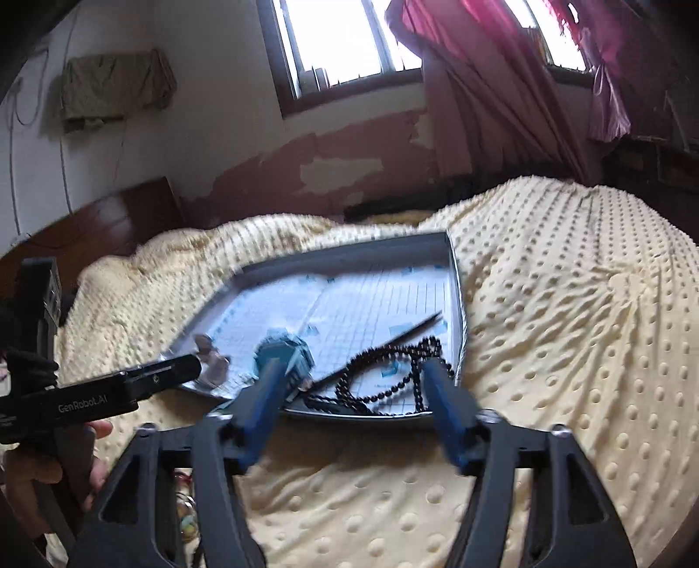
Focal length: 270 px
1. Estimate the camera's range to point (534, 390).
148 millimeters
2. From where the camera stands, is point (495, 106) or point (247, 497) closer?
Point (247, 497)
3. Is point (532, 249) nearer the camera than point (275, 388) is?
No
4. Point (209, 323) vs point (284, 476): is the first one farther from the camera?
Yes
